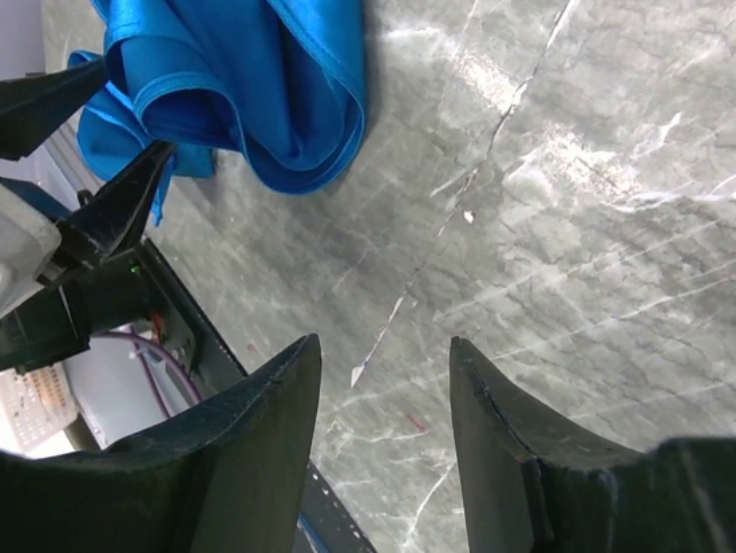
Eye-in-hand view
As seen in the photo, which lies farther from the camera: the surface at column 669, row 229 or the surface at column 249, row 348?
The surface at column 249, row 348

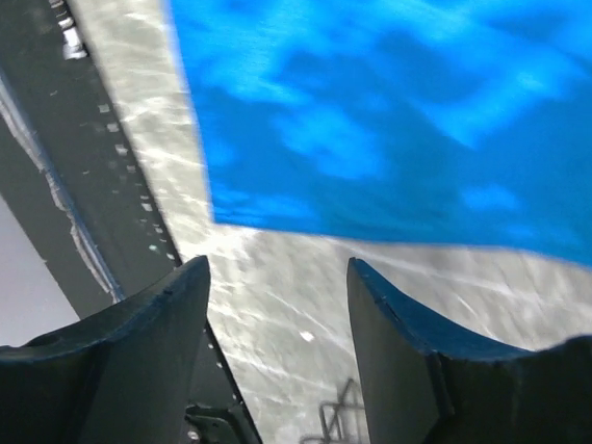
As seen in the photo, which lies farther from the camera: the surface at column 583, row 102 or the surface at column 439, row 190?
The surface at column 439, row 190

